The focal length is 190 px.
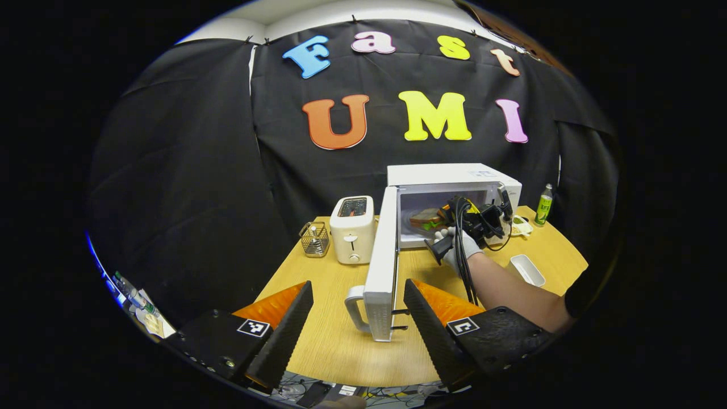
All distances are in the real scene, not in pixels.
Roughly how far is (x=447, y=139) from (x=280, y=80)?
0.884 meters

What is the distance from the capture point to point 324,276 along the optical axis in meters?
0.465

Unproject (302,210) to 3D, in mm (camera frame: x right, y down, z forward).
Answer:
(-296, 15, 873)

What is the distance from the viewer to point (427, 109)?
69.1cm

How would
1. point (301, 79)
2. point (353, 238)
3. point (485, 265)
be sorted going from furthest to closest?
point (301, 79), point (353, 238), point (485, 265)

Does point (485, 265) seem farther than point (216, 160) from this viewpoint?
No

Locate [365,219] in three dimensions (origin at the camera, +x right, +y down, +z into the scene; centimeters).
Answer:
(1.0, 3.4, 46.1)

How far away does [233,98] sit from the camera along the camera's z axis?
0.508 m

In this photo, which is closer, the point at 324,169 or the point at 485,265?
the point at 485,265

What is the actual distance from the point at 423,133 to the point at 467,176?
1.304ft

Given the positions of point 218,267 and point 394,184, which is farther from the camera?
point 218,267

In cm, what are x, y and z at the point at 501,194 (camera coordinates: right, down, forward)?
(38.2, -4.1, 38.7)

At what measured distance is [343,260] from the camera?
502 millimetres

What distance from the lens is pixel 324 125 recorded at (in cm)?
72.0

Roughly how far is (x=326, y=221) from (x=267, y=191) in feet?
1.100

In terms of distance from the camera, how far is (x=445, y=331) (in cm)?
6.7

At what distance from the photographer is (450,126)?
71.3cm

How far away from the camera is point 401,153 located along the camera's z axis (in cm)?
78.0

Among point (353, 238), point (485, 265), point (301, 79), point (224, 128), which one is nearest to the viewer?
point (485, 265)

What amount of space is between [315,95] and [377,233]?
2.551 ft

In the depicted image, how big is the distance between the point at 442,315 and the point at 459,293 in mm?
364

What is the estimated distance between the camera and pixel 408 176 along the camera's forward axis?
0.509 meters

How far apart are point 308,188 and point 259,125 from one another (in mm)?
441
